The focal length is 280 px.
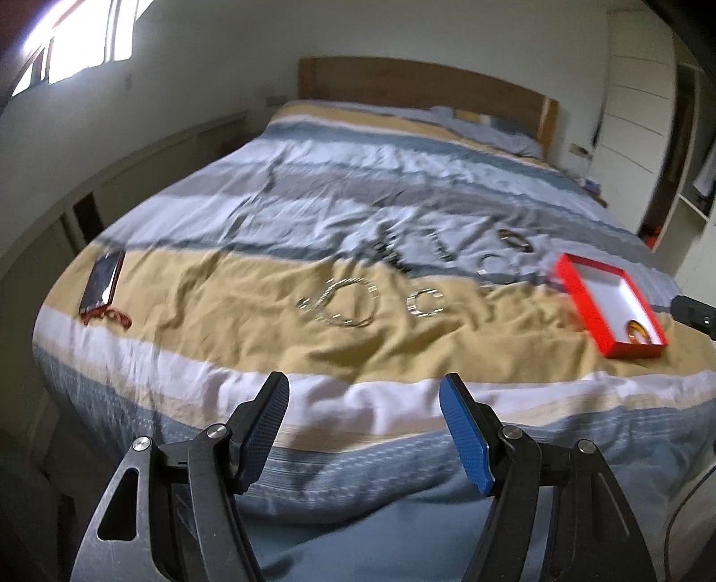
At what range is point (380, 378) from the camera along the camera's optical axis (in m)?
0.26

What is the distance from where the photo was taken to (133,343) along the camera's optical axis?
24.2 centimetres

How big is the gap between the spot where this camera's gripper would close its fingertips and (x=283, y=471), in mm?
127

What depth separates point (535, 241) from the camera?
48.1 centimetres

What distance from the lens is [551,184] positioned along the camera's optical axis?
919 mm

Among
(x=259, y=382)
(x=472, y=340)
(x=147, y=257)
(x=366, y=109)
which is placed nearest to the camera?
(x=259, y=382)

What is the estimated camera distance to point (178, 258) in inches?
13.88

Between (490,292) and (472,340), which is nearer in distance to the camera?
(472,340)

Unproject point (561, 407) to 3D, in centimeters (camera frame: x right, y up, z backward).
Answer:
(19.0, -9.8, -20.2)

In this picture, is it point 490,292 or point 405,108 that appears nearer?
point 490,292

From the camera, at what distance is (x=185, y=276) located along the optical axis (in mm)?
324

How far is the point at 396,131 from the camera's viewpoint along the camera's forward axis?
119.3cm

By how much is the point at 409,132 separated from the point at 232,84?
1.34 meters

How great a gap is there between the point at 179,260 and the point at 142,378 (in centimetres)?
20.2

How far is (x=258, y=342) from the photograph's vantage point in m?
0.28

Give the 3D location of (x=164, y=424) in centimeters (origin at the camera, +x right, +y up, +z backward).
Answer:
(-19.4, -11.6, -19.8)

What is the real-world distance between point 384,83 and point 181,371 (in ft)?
6.46

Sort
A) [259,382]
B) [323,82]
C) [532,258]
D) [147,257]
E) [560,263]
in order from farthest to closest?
1. [323,82]
2. [532,258]
3. [560,263]
4. [147,257]
5. [259,382]

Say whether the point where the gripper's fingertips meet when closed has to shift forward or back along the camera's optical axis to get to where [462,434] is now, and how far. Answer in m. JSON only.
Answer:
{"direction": "back", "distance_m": 0.043}

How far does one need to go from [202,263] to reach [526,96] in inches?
85.64

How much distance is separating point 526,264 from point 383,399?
1.136ft

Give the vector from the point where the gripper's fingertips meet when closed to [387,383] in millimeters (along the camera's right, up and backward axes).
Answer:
(22, -38, -119)

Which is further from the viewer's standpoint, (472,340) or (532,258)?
(532,258)

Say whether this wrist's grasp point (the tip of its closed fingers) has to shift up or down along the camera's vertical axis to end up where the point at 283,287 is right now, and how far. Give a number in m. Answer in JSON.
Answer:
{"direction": "up", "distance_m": 0.057}

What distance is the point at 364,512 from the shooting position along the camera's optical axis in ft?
0.55

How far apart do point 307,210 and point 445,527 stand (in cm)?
49.4

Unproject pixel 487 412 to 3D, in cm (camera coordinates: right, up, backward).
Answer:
(4.4, -3.9, -8.7)
